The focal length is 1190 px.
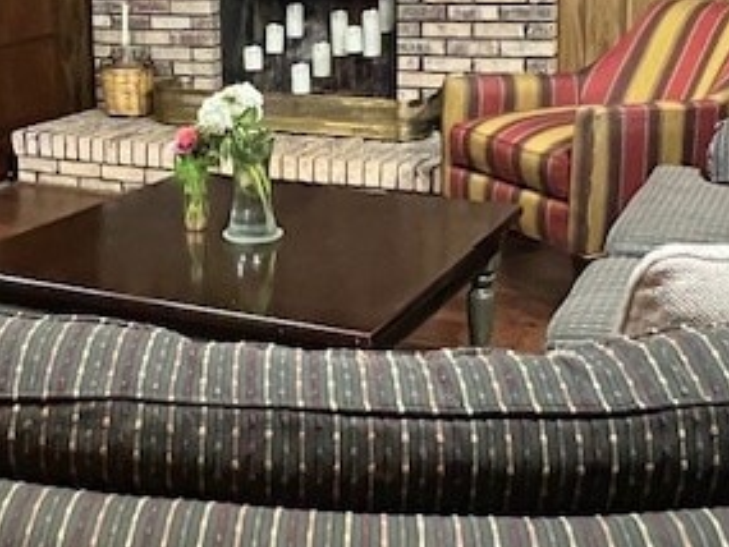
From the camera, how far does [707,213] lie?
8.97 ft

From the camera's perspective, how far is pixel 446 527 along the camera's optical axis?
898mm

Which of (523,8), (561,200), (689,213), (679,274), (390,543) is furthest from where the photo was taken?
(523,8)

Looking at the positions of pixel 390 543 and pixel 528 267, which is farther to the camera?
pixel 528 267

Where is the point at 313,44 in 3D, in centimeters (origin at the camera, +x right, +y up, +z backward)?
(-22, 99, -513)

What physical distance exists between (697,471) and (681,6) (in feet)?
10.9

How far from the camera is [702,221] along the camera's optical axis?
267 centimetres

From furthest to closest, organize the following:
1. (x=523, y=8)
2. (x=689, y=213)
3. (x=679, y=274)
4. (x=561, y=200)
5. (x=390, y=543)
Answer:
(x=523, y=8)
(x=561, y=200)
(x=689, y=213)
(x=679, y=274)
(x=390, y=543)

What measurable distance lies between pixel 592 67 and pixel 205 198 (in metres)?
1.80

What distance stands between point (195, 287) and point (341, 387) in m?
1.38

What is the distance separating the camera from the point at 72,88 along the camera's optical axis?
5.55 m

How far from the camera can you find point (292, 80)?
201 inches

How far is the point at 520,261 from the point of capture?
3886mm

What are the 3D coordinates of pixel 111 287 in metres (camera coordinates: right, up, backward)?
(-0.50, -0.03, -2.33)

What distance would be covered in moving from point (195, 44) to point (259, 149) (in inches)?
109

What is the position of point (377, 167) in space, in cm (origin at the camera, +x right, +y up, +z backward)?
(5, 39, -436)

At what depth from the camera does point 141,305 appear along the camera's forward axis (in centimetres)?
227

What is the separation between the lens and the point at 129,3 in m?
5.19

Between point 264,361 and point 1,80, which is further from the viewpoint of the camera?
point 1,80

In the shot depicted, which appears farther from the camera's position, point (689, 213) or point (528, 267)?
point (528, 267)

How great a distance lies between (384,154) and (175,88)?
114 cm

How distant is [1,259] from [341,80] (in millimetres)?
2800

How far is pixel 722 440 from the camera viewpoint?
0.95 m
